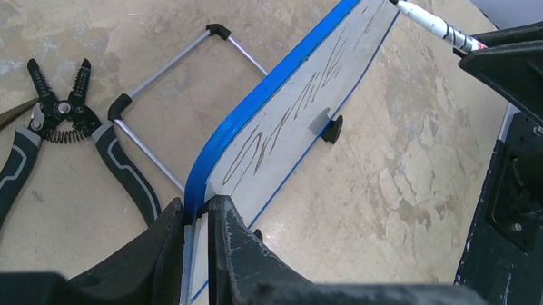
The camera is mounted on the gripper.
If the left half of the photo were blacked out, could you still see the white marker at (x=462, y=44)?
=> yes
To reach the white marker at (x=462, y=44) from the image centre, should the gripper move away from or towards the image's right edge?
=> towards
